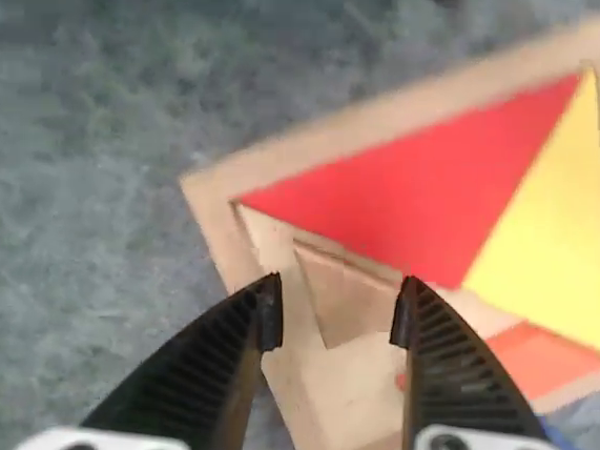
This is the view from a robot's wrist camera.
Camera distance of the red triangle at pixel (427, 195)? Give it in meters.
about 0.133 meters

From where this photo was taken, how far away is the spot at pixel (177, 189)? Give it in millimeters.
about 124 millimeters

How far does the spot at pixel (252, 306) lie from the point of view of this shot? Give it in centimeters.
about 11.2 centimeters

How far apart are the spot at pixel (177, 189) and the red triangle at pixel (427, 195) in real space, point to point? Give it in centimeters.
about 6.8 centimeters

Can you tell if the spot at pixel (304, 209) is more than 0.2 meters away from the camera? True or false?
false

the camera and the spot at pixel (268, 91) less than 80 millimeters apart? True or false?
false

